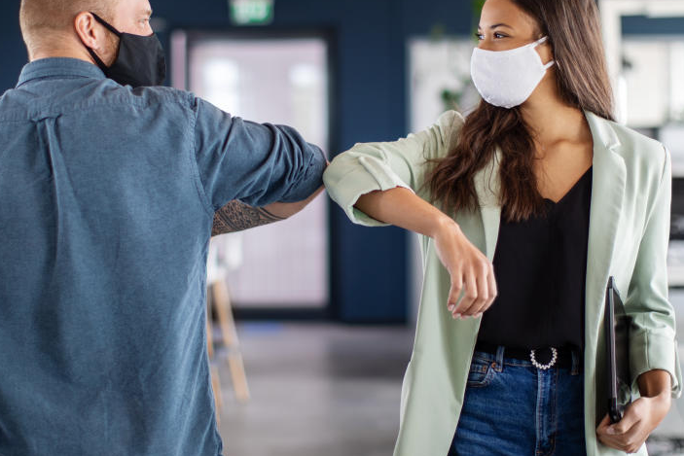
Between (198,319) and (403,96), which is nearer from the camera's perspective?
(198,319)

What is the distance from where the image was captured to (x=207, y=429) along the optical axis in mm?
1527

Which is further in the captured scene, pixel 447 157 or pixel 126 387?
pixel 447 157

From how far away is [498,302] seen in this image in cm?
159

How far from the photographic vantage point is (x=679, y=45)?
8296 millimetres

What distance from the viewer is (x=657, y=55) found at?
8.34m

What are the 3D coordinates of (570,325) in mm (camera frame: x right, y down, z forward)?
(355, 150, 1575)

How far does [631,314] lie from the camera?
65.7 inches

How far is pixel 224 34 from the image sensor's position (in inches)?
344

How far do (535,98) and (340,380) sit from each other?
4952 mm

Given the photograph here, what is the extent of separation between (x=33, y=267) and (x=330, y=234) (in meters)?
7.32

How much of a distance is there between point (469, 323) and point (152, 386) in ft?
1.65

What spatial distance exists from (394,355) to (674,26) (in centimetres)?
361

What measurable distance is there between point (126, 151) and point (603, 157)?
748 millimetres

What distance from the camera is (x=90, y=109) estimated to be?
1.38m

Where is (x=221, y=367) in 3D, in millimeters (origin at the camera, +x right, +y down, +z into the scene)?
(-825, 949, 6979)

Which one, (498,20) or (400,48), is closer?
(498,20)

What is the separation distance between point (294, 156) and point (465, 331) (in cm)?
39

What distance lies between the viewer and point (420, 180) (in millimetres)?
1708

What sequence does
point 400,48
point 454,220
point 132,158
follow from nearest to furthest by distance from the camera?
1. point 132,158
2. point 454,220
3. point 400,48

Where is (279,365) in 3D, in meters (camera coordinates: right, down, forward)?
(-0.43, 0.94, 7.00)

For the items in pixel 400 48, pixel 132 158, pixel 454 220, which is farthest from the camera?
pixel 400 48

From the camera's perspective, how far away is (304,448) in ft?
16.6
